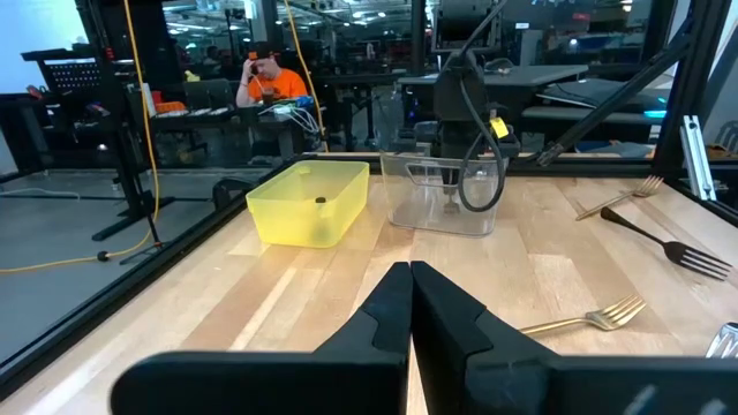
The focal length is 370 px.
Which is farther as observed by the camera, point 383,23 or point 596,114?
point 383,23

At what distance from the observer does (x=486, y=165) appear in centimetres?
45.3

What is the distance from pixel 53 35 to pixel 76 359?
424.7 centimetres

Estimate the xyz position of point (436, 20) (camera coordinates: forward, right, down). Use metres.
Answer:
(0.475, 0.082, -0.245)

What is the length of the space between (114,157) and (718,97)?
311.2 cm

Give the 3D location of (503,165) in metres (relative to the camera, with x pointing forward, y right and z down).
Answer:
(0.445, 0.157, -0.055)

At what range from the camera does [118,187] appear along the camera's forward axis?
3542 millimetres

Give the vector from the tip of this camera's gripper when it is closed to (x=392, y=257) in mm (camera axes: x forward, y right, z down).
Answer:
(350, 15, 37)

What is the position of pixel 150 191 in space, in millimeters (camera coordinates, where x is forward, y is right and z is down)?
(3069, -1833, -164)

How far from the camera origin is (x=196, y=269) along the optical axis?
45.9 centimetres

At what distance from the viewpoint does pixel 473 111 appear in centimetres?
43.8

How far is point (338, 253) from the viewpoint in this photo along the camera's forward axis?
1.571 feet

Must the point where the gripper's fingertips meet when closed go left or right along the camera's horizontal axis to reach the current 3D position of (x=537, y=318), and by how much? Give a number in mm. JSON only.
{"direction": "right", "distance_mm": 144}

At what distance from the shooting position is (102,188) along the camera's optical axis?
353.3 cm

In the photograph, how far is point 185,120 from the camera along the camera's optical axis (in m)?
2.061

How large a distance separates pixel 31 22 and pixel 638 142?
4.519 m

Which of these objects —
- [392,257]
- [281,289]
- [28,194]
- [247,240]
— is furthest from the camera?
[28,194]

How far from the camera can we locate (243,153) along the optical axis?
3.533 metres

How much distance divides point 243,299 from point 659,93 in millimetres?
948

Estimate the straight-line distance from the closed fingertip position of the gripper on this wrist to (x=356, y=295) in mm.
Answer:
293

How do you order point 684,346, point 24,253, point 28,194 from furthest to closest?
point 28,194
point 24,253
point 684,346

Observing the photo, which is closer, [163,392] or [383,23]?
[163,392]

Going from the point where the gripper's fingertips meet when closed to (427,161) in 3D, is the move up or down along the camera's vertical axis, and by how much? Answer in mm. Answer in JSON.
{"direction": "up", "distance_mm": 81}

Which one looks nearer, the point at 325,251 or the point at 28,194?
the point at 325,251

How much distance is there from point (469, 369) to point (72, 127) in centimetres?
284.8

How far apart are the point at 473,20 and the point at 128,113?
229.2cm

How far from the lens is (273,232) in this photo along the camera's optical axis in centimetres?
49.6
